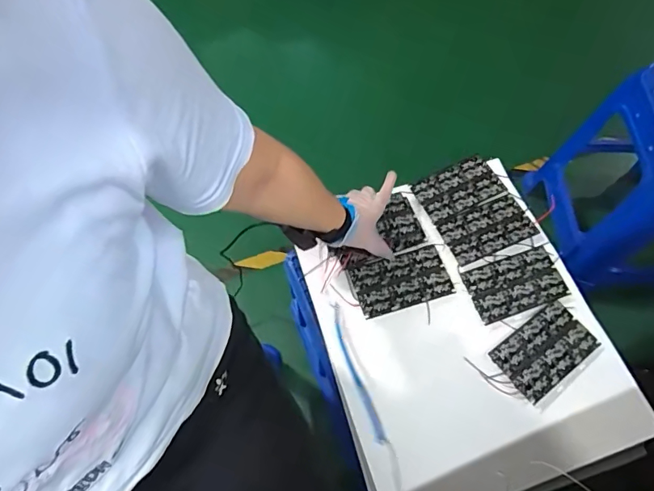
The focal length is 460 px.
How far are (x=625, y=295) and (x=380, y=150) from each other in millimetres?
1310

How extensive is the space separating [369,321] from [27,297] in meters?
0.559

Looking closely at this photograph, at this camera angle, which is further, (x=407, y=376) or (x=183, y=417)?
(x=407, y=376)

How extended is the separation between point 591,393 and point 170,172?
0.668 meters

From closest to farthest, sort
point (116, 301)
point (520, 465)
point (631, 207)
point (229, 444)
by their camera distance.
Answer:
point (116, 301) < point (229, 444) < point (520, 465) < point (631, 207)

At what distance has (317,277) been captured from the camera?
2.509ft

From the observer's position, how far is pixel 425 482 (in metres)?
0.616

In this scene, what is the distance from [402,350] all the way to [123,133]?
0.581 meters

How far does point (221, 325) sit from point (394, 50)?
1786 millimetres

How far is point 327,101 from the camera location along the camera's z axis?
6.805 ft

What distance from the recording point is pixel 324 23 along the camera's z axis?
1.954 metres

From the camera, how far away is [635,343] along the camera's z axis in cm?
103.1

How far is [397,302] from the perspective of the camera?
0.728m

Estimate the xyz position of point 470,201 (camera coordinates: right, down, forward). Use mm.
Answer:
(256, -78, 807)

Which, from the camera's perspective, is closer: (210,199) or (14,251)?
(14,251)

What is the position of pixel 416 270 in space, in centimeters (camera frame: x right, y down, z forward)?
(14.8, 4.2, 75.3)

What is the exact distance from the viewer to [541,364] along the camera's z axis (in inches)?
26.46

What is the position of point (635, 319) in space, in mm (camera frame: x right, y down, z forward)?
(695, 167, 1023)

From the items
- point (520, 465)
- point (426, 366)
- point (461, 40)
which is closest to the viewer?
point (520, 465)

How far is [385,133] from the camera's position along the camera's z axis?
2137 millimetres

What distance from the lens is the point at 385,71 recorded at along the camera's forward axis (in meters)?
2.013

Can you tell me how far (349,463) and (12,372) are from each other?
549 mm

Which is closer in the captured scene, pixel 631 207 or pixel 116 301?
pixel 116 301
